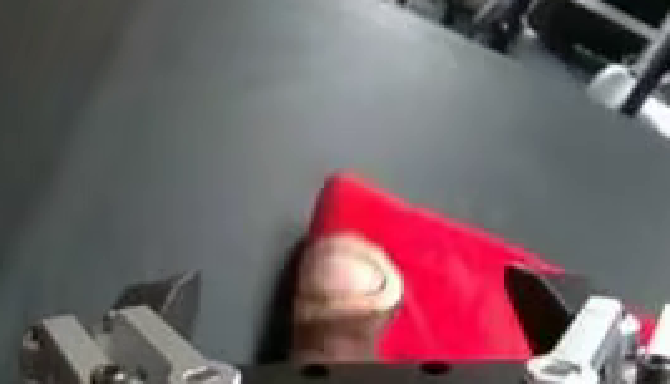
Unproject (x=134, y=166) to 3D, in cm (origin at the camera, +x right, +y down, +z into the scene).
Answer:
(-7.2, -0.9, 29.7)

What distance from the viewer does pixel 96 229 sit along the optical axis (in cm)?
26.3

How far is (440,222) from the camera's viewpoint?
0.317 metres

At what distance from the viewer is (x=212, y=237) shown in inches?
11.36

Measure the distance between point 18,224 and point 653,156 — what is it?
0.472m

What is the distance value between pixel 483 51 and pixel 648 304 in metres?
0.248

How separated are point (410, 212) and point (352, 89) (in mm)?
144

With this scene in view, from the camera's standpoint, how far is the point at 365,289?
26.0 cm

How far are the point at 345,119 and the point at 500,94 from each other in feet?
0.563

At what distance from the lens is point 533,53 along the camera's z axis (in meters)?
3.651

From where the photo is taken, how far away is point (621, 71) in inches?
121.56

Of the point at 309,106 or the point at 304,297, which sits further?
the point at 309,106

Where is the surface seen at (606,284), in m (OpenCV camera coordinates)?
(0.130, 0.044, 0.405)

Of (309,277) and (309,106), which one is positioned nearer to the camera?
(309,277)

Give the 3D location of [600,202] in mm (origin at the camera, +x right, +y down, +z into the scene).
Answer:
(153, 5, 481)

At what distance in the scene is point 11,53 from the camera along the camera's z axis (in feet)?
1.033

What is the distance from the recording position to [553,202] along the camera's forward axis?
44.9 cm

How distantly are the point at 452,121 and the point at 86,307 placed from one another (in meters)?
0.281

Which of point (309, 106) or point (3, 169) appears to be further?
point (309, 106)

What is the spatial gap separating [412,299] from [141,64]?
0.529 ft

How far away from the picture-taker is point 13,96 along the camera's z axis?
296 millimetres
